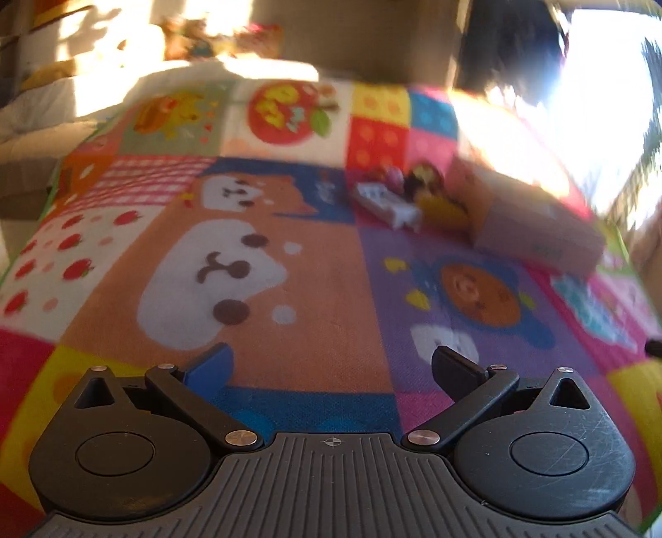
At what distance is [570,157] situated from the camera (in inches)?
83.29

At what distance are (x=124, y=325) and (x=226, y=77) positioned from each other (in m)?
1.318

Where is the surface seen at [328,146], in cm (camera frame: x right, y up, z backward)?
(-0.6, 19.1, -43.5)

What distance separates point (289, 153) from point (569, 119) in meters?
3.093

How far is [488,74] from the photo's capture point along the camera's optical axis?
110.4 centimetres

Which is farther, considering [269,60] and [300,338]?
[269,60]

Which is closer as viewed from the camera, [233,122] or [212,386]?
[212,386]

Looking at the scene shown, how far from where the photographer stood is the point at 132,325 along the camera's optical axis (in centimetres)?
16.7

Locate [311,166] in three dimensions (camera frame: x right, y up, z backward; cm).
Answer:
(-3.0, 15.9, -43.7)

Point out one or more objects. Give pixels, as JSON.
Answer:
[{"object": "white battery charger", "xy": [387, 203]}, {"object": "yellow toy", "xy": [441, 209]}, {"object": "box", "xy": [534, 228]}]

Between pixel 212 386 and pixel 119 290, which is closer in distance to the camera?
pixel 212 386

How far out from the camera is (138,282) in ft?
0.651

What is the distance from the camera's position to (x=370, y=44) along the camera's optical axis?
1.188m

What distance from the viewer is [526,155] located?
1.648ft

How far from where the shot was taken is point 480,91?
116.4cm

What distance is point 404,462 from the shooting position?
0.173 feet

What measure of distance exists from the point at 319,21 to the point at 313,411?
5.296 ft

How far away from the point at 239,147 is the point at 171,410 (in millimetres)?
423
